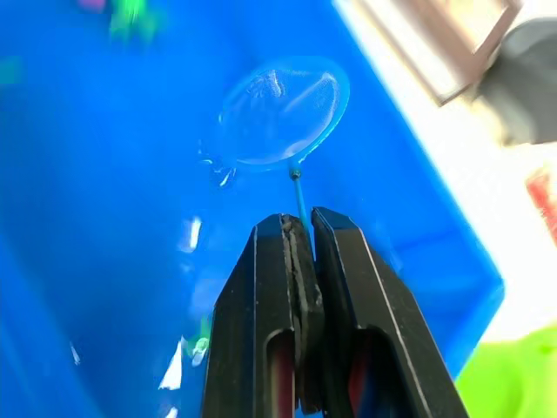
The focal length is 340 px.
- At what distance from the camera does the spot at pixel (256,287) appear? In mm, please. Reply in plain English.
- In camera coordinates, the spot at pixel (256,287) has a depth of 63mm.
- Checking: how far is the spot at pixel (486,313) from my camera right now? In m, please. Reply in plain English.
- From where the picture was taken, the spot at pixel (486,313) is about 0.169m away.
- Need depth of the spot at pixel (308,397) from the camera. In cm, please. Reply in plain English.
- The spot at pixel (308,397) sits 6.4cm from the camera.
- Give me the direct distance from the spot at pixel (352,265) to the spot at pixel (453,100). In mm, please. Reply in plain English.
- Measured in 3D, the distance from the spot at pixel (352,265) to the spot at pixel (453,100) is 376mm.
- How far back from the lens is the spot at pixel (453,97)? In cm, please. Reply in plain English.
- The distance between the lens and the spot at pixel (453,97) is 36.5cm.
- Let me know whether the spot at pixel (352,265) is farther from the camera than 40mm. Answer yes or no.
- yes
